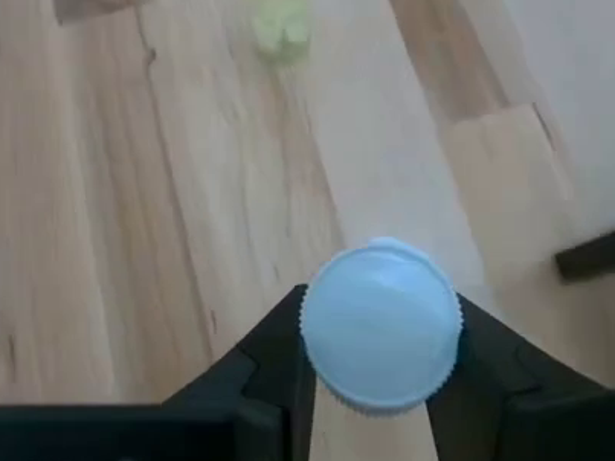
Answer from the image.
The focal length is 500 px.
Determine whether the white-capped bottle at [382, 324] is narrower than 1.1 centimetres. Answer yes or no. No.
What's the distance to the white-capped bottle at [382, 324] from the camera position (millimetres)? That's 82 millimetres.
